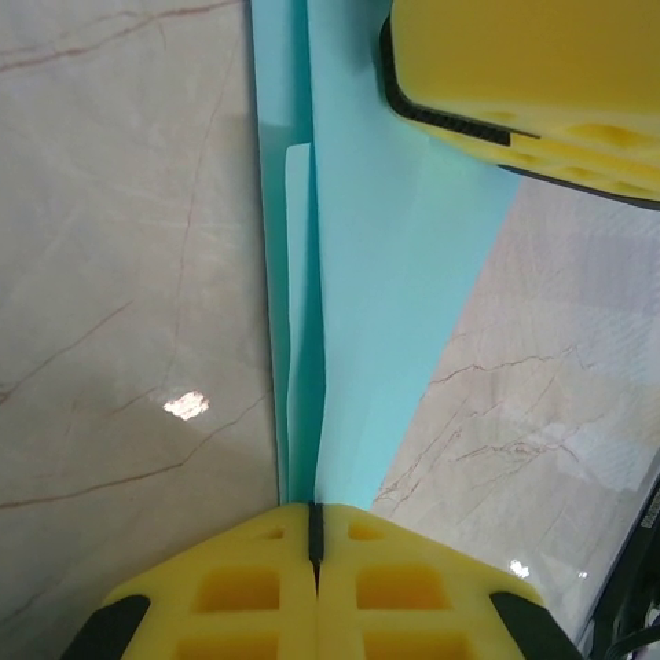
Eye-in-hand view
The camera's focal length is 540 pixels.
the thin light turquoise paper sheet at (382, 219) from gripper fingertips = 2.2 inches
